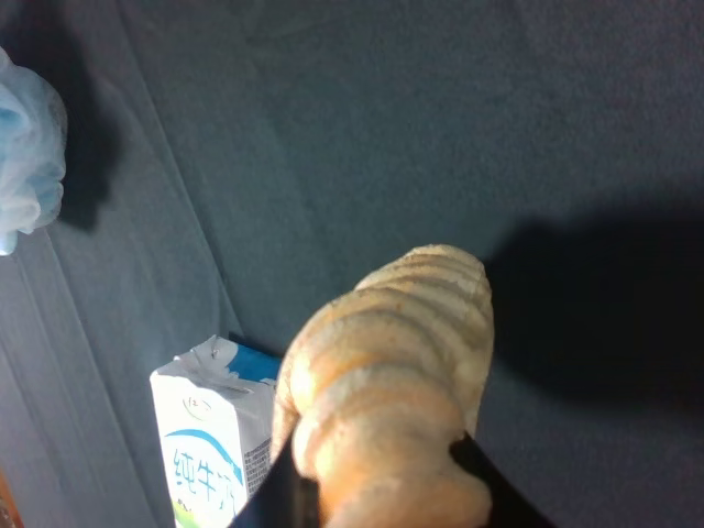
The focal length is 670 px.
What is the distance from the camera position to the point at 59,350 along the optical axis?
1.661 feet

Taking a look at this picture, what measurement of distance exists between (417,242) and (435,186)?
22mm

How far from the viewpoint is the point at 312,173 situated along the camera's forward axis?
10.43 inches

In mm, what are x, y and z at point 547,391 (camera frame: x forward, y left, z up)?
(217, -62, -41)

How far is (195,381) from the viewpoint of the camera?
0.982 feet

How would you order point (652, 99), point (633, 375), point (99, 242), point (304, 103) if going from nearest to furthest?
1. point (652, 99)
2. point (633, 375)
3. point (304, 103)
4. point (99, 242)

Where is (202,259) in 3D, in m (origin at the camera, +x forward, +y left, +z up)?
(0.335, 0.076, 0.003)

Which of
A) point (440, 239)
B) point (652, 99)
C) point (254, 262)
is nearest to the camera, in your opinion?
point (652, 99)

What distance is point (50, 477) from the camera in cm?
60.4

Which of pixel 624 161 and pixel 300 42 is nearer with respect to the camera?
pixel 624 161

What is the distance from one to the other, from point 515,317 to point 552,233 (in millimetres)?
32

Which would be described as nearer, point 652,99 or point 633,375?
point 652,99

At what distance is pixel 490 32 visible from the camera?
0.646ft

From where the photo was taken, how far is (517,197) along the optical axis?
205 mm

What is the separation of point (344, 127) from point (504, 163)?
0.07 m

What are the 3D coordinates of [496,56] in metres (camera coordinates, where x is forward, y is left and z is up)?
(0.198, -0.042, 0.061)

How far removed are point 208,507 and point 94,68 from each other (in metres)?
0.23

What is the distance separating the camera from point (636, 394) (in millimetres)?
197

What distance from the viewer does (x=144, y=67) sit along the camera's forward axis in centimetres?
32.5

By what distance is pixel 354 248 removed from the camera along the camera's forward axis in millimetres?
260

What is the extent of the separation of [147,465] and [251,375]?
200 mm

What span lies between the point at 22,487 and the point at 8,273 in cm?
26.1

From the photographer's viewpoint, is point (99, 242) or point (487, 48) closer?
point (487, 48)
